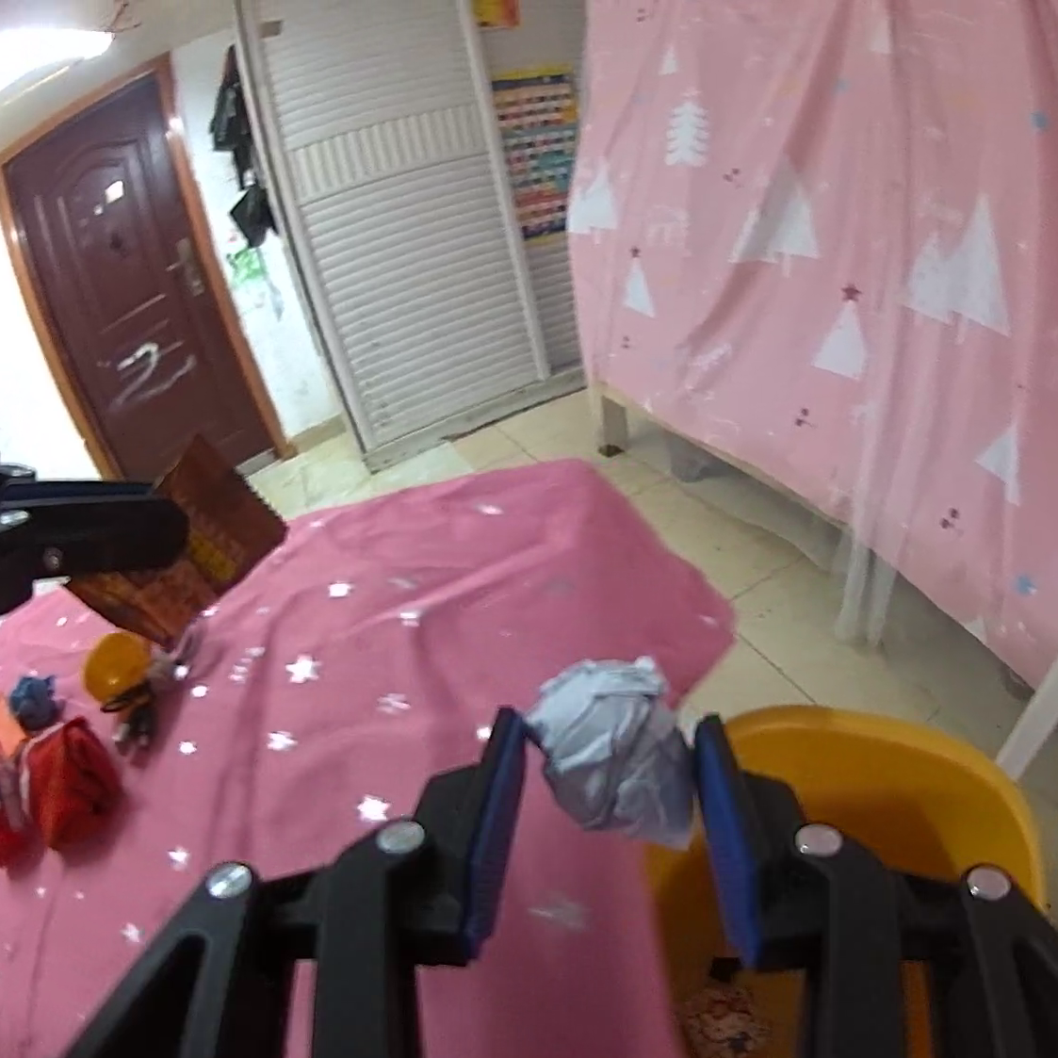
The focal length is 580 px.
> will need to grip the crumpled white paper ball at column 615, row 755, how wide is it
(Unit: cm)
about 3 centimetres
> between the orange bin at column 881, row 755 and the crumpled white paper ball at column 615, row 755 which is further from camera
the orange bin
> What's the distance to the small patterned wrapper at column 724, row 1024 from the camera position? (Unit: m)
about 0.33 metres
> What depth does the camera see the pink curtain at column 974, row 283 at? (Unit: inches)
about 26 inches
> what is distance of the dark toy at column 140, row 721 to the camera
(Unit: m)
about 0.20 metres
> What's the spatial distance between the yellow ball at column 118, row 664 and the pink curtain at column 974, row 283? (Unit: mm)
about 1033 millimetres
